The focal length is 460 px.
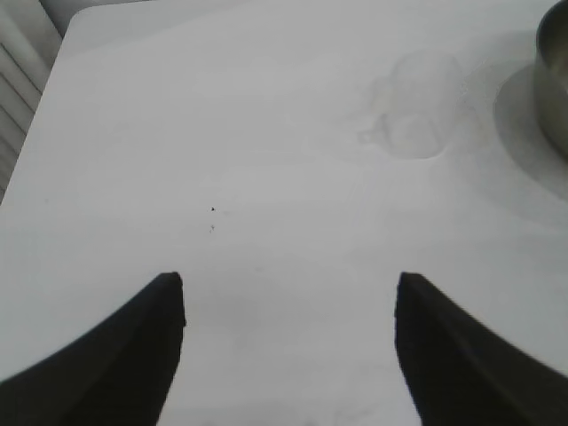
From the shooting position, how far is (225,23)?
563 millimetres

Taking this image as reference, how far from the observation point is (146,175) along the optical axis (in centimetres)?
43.5

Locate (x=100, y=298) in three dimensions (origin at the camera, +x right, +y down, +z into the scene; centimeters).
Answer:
(-15.0, 7.7, 36.6)

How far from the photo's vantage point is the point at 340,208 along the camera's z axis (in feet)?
1.320

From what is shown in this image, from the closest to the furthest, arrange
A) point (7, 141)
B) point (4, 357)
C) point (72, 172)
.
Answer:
1. point (4, 357)
2. point (72, 172)
3. point (7, 141)

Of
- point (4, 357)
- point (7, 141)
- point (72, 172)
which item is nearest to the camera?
point (4, 357)

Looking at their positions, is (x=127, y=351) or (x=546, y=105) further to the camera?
(x=546, y=105)

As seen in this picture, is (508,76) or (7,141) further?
(7,141)

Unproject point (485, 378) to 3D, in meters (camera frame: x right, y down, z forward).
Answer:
(0.031, 0.029, 0.074)

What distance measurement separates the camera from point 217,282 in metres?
0.368

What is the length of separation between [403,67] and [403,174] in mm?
147

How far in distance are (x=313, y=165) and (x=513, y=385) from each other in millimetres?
364

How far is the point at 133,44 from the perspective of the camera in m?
0.549

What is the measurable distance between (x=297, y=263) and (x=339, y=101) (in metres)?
0.191

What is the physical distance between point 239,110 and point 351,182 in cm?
14.6

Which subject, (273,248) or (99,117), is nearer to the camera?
(273,248)

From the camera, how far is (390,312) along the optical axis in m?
0.347

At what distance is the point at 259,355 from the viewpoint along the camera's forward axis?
334 mm

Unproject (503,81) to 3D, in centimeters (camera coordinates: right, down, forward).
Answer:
(22.3, -12.5, 48.2)

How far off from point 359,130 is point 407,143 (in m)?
0.048

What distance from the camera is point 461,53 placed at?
20.07 inches

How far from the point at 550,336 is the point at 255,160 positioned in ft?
0.919

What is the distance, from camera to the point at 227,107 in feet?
1.578
